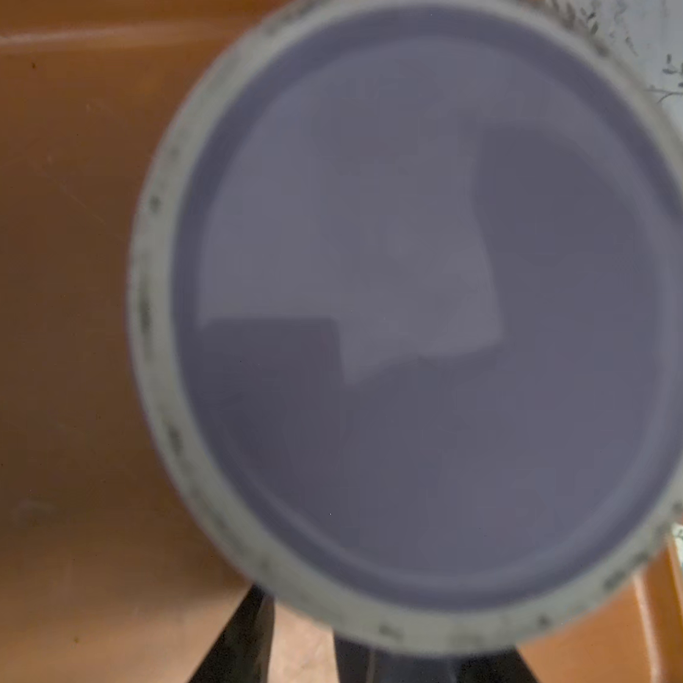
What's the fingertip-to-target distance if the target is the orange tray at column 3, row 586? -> 9.9cm.
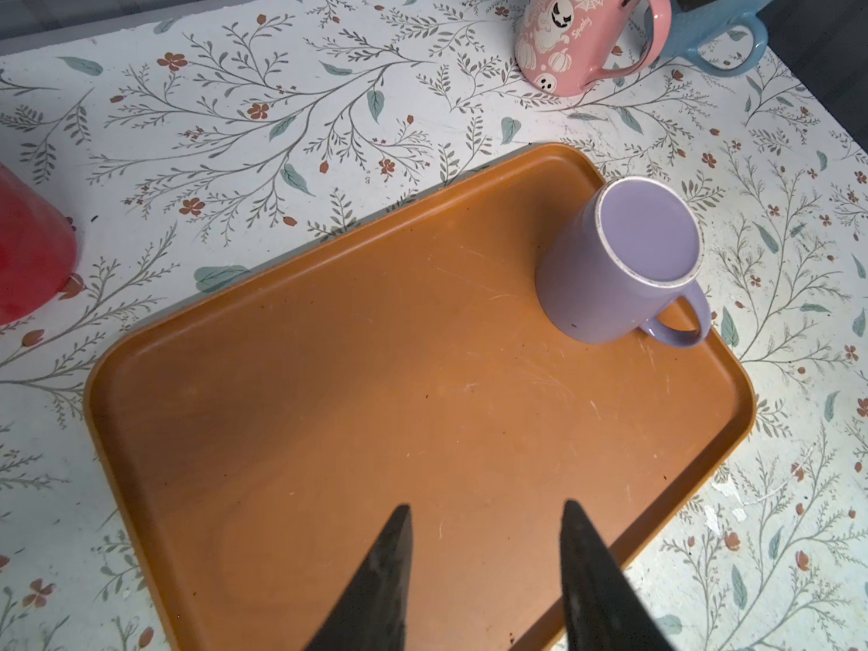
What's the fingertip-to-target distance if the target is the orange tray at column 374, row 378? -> 18.0cm.
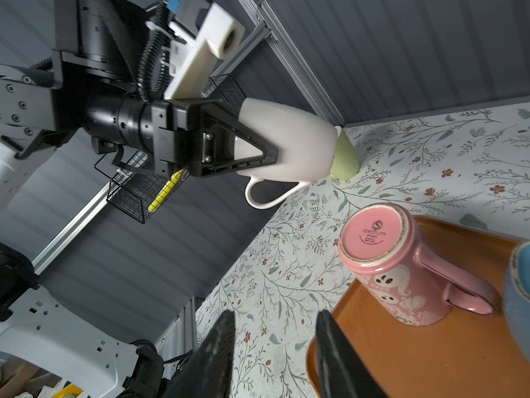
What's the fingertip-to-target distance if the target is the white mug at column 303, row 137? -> 16.5cm.
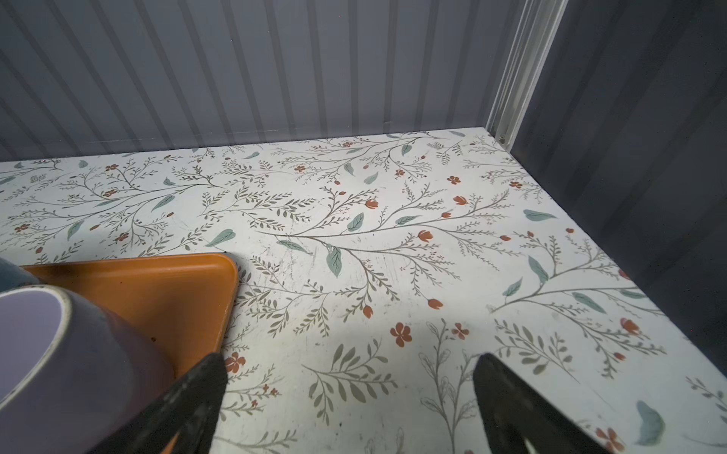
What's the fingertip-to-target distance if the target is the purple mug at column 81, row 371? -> 12.1cm.
